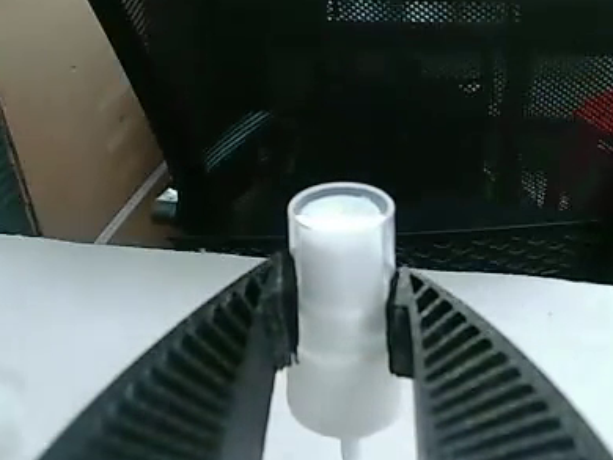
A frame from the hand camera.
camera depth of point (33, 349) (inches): 16.9
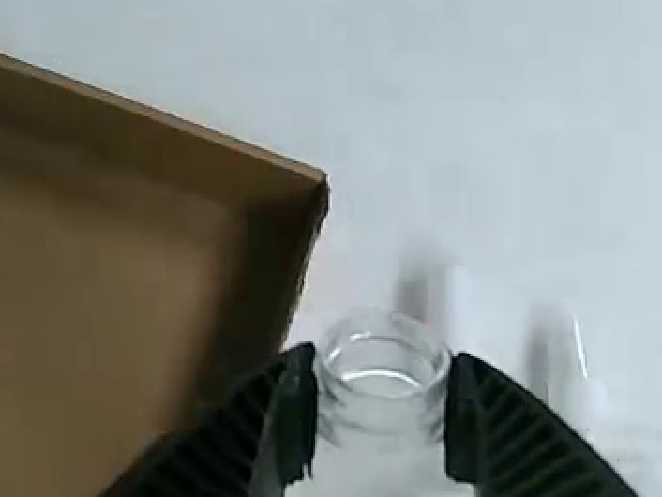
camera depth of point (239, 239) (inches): 13.2
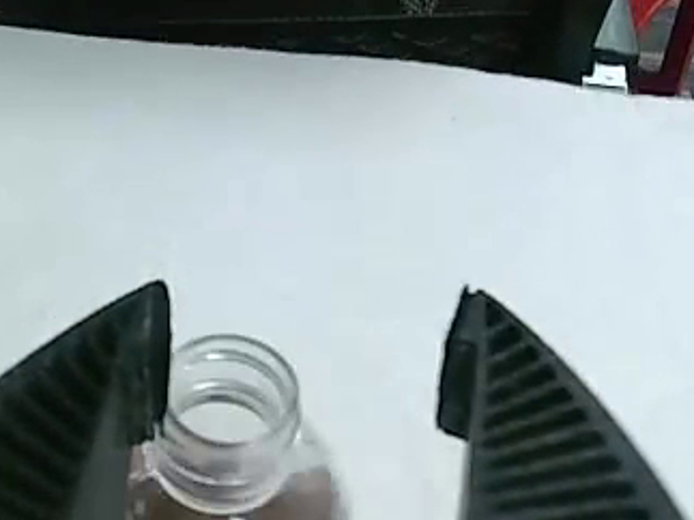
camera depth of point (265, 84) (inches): 16.4
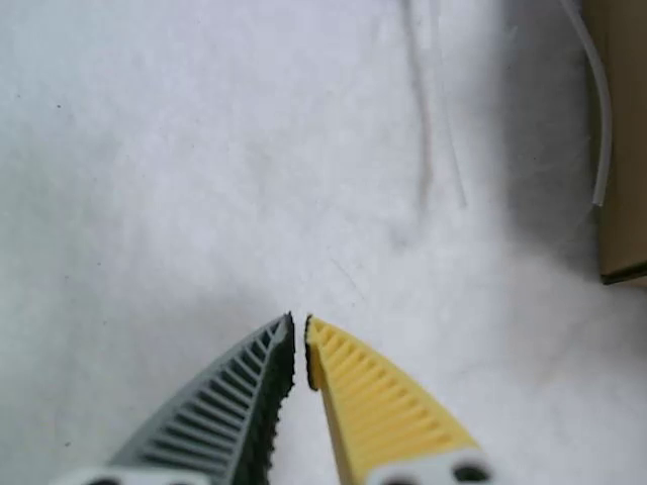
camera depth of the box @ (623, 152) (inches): 5.7
